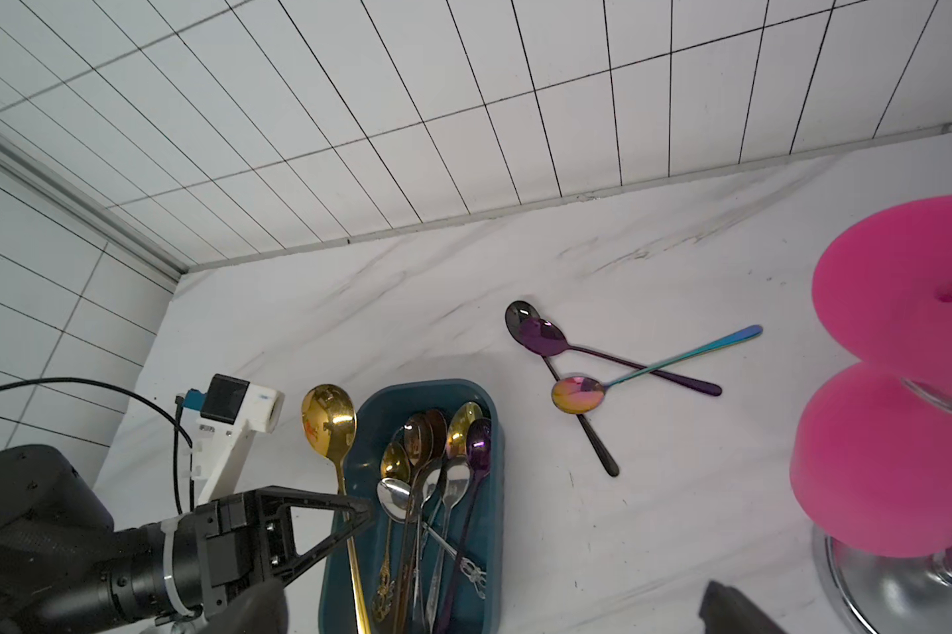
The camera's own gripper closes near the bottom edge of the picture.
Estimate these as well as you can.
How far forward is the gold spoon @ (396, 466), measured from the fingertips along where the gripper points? ~319 mm.
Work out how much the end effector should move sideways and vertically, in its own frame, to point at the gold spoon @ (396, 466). 105 mm left; 226 mm down.
